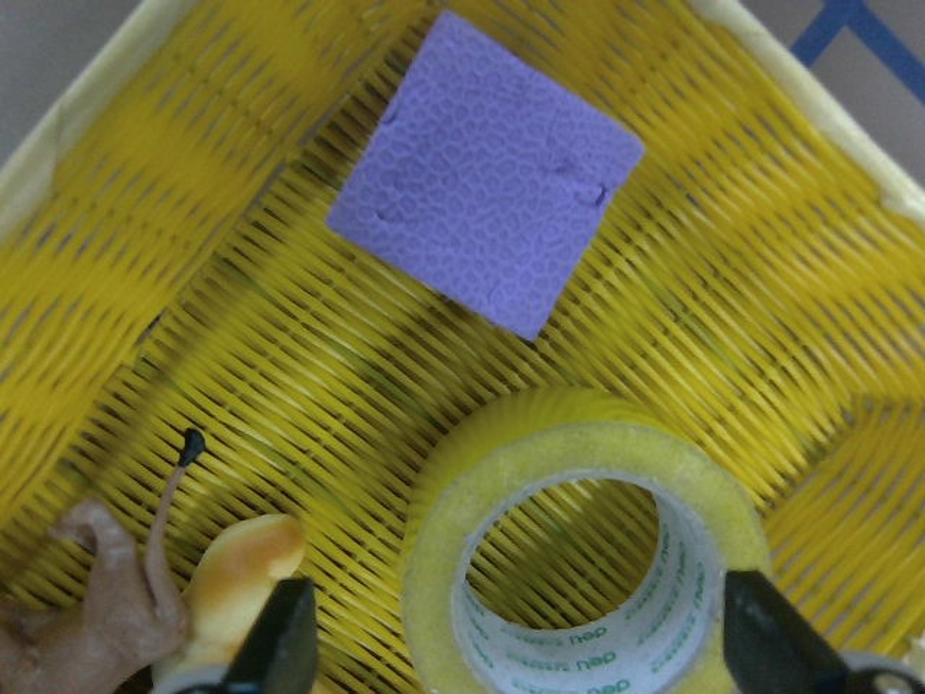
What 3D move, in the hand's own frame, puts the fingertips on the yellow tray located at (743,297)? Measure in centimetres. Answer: The TCP reaches the yellow tray located at (743,297) after a tool-frame translation of 9.0cm to the right, 6.8cm up and 9.6cm forward.
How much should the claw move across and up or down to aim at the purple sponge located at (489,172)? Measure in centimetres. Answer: In the plane perpendicular to the gripper's axis, the tool must move to align with the purple sponge located at (489,172) by 0.6cm to the left and 10.0cm up.
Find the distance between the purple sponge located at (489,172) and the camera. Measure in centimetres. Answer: The camera is separated from the purple sponge located at (489,172) by 16.6cm.
